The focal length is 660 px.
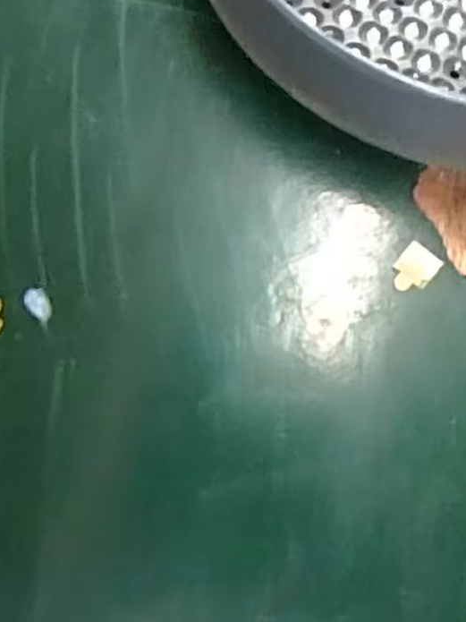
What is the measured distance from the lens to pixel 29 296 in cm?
10.3

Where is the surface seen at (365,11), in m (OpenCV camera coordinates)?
(0.022, -0.050, 0.110)

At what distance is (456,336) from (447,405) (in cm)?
1.1

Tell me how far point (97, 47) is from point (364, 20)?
0.150 feet

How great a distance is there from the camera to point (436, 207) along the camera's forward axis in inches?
4.37

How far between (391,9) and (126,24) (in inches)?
1.81

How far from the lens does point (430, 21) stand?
0.360 ft

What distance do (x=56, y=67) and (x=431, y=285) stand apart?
7.3 centimetres

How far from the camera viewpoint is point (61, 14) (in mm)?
118

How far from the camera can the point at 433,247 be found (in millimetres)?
106

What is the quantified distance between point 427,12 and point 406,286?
4.7 cm

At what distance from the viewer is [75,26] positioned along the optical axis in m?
0.117

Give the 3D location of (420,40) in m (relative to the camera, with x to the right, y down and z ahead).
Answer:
(0.031, -0.045, 0.109)

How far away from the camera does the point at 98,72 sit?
4.53 inches

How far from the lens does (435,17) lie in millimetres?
110

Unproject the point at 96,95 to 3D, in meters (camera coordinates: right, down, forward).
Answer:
(-0.023, -0.036, 0.114)

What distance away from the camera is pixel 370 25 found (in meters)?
0.109

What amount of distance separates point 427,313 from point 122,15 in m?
0.074
